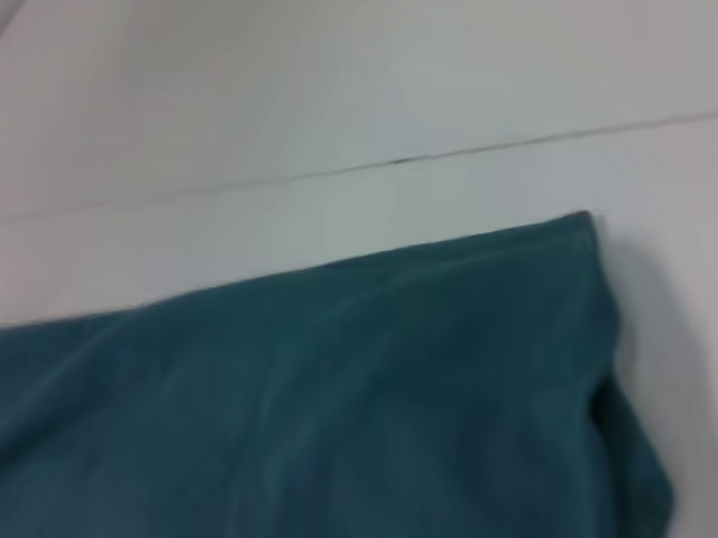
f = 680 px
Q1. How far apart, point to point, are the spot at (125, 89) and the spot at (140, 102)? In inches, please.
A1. Estimated: 1.9 inches.

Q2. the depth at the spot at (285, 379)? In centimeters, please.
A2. About 36.3 centimeters from the camera.

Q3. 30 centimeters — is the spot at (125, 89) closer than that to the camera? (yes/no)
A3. No.

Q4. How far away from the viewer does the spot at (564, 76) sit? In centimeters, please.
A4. It's about 40.6 centimeters away.

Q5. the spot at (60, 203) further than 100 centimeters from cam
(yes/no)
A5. No.

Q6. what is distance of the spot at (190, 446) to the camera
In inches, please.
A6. 14.3 inches from the camera.

